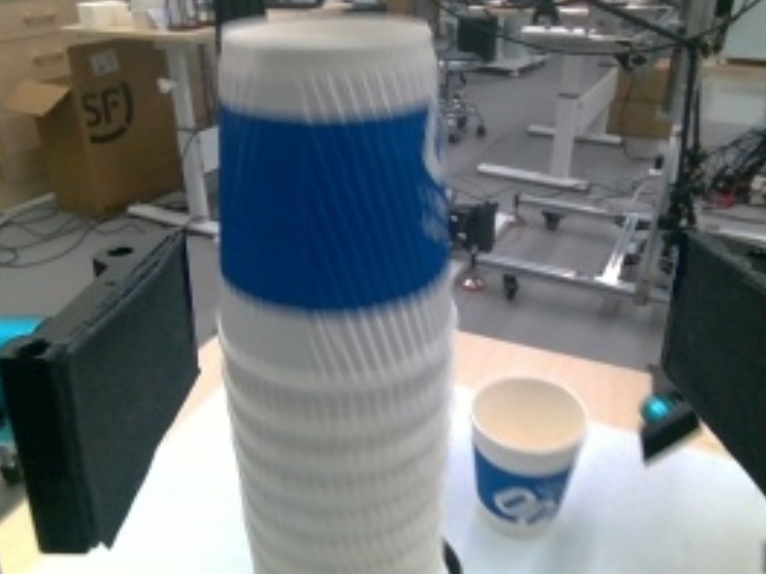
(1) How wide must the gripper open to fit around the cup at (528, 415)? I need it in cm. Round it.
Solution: I'd say 7cm.
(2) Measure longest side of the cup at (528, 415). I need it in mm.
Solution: around 106mm
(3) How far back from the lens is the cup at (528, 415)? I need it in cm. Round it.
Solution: The camera is 43cm from the cup at (528, 415).
